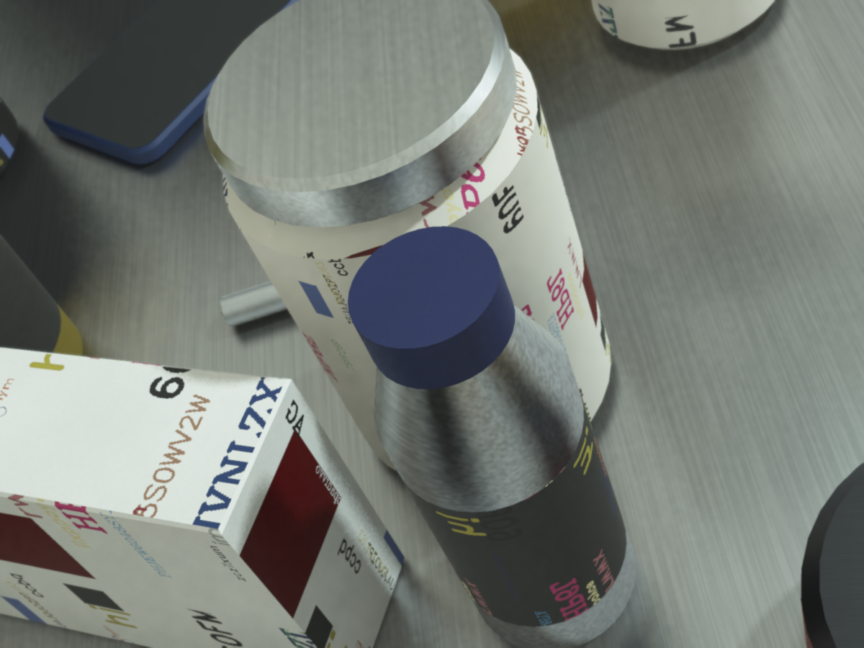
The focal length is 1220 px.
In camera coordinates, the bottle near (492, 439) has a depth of 23.9 cm.
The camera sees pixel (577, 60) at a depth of 44.3 cm.
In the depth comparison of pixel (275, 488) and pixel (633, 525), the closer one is pixel (275, 488).
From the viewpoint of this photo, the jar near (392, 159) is 24.9 cm away.
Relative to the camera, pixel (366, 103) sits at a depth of 26.2 cm.
